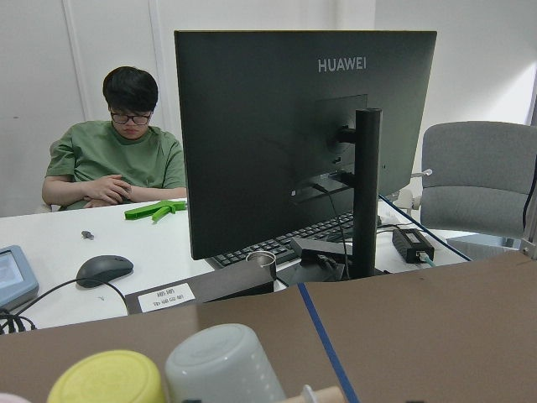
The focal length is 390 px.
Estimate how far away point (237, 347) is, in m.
0.224
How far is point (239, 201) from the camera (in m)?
0.579
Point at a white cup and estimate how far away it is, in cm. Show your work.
Location: (221, 365)
Opposite edges: (166, 363), (269, 363)
Span in the image = 269 - 166 = 103 px
Actual span ≈ 6.0 cm
Depth = focal length × actual span / span in the image = 390 × 6.0 / 103 = 22.7 cm
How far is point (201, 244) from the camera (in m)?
0.572
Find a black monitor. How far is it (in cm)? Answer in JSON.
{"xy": [267, 96], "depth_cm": 54.2}
